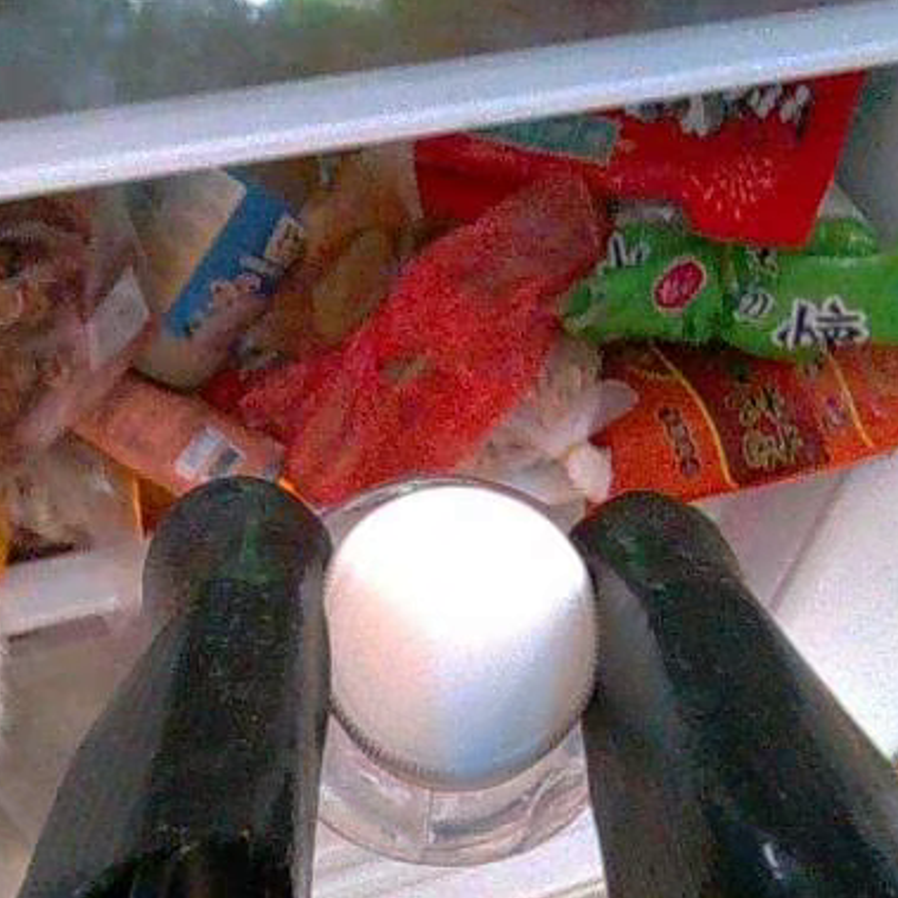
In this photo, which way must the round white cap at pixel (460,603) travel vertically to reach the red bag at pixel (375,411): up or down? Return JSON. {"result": "up"}
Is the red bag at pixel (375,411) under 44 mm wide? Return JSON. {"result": false}
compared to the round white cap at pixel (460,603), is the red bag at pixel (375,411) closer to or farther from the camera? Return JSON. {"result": "farther"}
